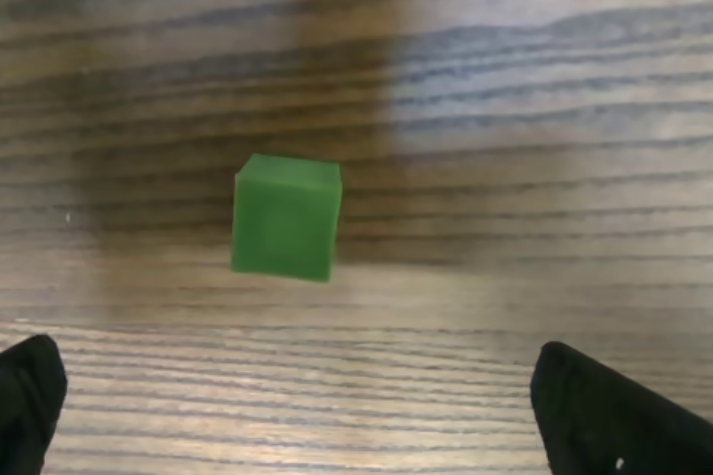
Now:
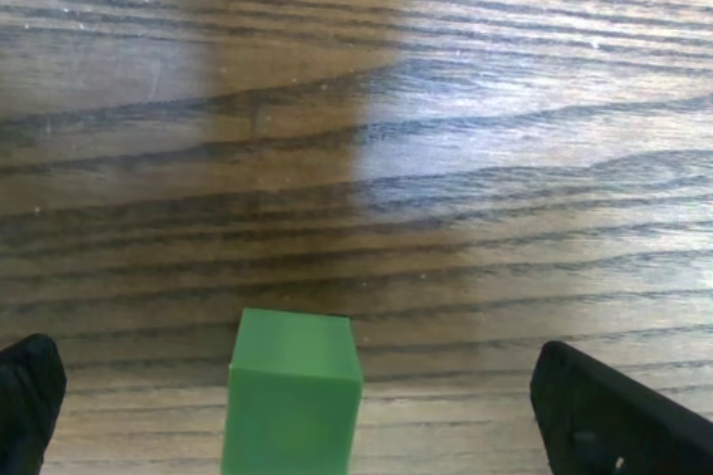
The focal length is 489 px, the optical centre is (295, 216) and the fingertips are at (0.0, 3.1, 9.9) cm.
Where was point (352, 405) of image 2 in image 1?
[331, 213]
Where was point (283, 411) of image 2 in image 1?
[277, 217]
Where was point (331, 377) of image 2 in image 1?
[314, 189]
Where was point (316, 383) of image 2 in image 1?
[303, 193]
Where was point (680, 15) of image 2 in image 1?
out of view
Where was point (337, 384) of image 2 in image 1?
[319, 195]
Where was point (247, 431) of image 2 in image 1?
[250, 232]
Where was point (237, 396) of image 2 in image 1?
[242, 203]
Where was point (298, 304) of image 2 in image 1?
[298, 151]
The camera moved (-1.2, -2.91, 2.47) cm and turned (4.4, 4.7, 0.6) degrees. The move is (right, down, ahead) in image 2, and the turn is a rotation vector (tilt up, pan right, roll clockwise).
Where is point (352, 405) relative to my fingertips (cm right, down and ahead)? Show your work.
In image 1: (331, 213)
Lens distortion: small
Corrected for the turn = (331, 213) rotated by (-4.4, -4.7, -0.6) degrees = (291, 250)
Disparity in y = 250 - 405 = -155 px
Pixels from centre = 250 - 216 = 34 px
Depth = (focal length × move down - pixels from centre × move ahead) / disparity = (489 × (-2.91) - 34 × 2.47) / (-155) = (-1422.99 - 83.98) / (-155) = -1506.97 / (-155) = 9.7 cm
Right of the camera = (x - centre x) × depth / focal length = (352 - 295) × 9.7 / 489 = 1.1 cm
Down from the camera = (y - centre y) × depth / focal length = (405 - 216) × 9.7 / 489 = 3.7 cm
From the fingertips = (right, down, depth) - fingertips = (1.1, 3.7, 9.7) - (0.0, 3.1, 9.9) = (1.1, 0.6, -0.2) cm
Would the fingertips close on that exact spot? yes
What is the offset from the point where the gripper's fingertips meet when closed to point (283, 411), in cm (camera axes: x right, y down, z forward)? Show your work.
In image 1: (277, 217)
Lens distortion: small
Corrected for the turn = (277, 217) rotated by (-4.4, -4.7, -0.6) degrees = (237, 255)
Disparity in y = 255 - 411 = -156 px
Pixels from centre = 255 - 216 = 39 px
Depth = (focal length × move down - pixels from centre × move ahead) / disparity = (489 × (-2.91) - 39 × 2.47) / (-156) = (-1422.99 - 96.33) / (-156) = -1519.32 / (-156) = 9.7 cm
Right of the camera = (x - centre x) × depth / focal length = (283 - 295) × 9.7 / 489 = -0.2 cm
Down from the camera = (y - centre y) × depth / focal length = (411 - 216) × 9.7 / 489 = 3.9 cm
From the fingertips = (right, down, depth) - fingertips = (-0.2, 3.9, 9.7) - (0.0, 3.1, 9.9) = (-0.2, 0.8, -0.2) cm
Would the fingertips close on that exact spot? yes
